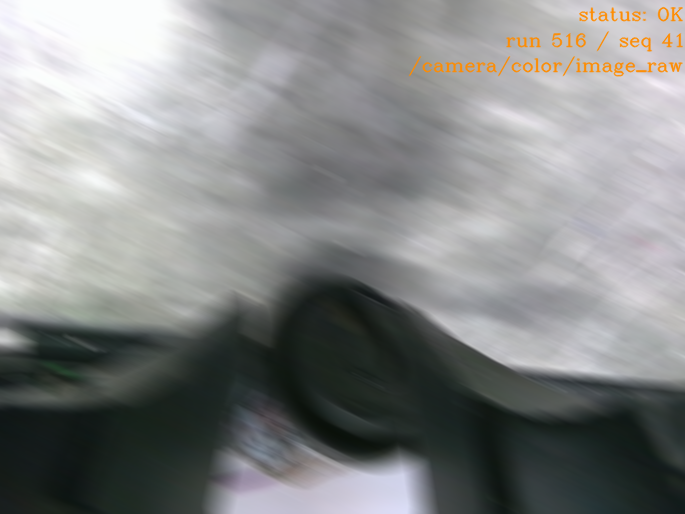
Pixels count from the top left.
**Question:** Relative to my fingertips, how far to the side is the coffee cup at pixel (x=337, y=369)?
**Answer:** 0.005 m to the right

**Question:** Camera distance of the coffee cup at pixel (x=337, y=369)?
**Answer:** About 0.172 m

